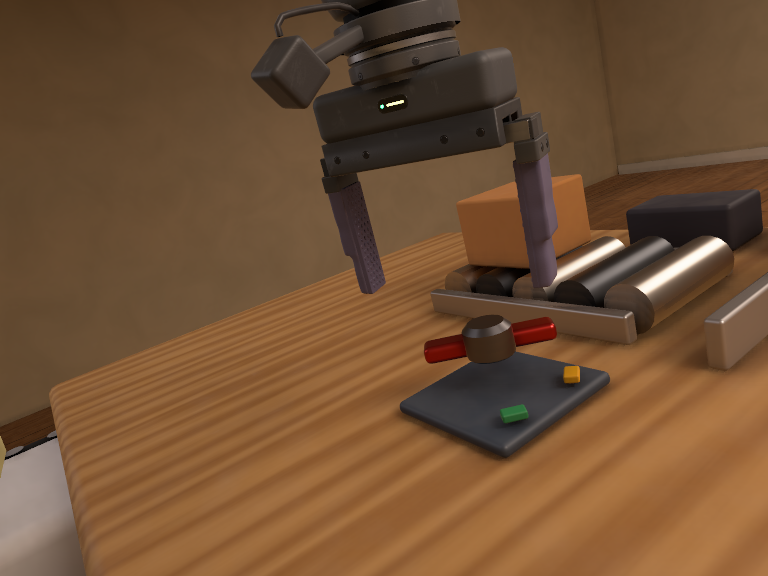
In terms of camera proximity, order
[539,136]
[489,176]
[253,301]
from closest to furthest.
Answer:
[539,136]
[253,301]
[489,176]

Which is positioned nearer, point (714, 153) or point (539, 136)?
point (539, 136)

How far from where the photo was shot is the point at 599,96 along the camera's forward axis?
20.469 feet

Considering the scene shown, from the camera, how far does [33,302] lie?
131.22 inches

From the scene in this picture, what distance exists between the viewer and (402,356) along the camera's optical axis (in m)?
0.714

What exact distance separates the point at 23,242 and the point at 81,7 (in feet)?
4.886

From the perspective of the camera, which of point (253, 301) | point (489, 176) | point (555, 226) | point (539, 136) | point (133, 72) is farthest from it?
point (489, 176)

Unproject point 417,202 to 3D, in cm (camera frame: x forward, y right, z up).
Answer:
(490.5, 30.2, 77.0)

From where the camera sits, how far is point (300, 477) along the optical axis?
498mm

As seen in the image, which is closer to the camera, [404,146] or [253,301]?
[404,146]

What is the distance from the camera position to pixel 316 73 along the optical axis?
25.0 cm

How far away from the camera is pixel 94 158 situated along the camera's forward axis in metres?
3.459

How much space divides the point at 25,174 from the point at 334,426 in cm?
350.6

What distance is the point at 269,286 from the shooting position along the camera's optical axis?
417.7 cm

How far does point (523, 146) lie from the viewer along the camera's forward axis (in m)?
0.283

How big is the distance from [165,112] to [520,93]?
11.476ft

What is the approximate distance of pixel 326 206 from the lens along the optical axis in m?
4.399

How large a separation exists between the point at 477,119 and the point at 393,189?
4.537 m

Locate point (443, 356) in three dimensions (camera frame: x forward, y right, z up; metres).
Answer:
(0.534, 0.058, -0.067)

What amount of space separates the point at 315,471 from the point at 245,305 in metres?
3.711

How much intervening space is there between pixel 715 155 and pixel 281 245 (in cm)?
449.6

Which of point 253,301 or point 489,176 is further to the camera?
point 489,176

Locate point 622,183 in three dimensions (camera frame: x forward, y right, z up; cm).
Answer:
(586.6, 256.7, 112.5)
